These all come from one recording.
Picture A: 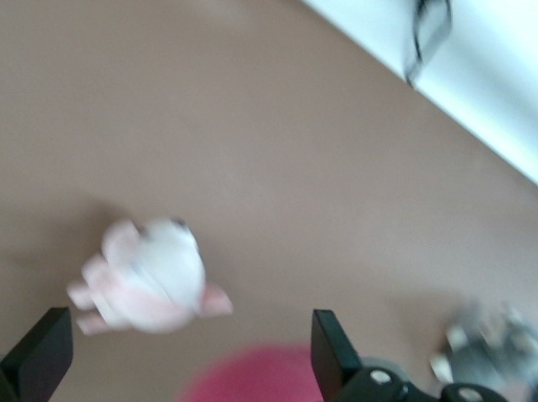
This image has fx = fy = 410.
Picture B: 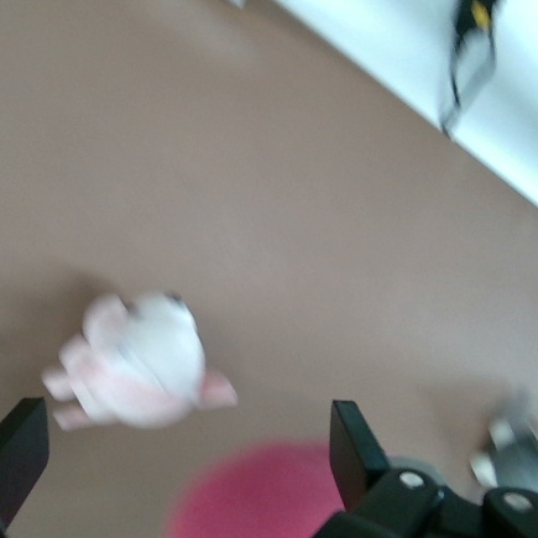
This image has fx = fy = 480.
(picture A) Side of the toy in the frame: left.
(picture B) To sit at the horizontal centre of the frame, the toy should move right.
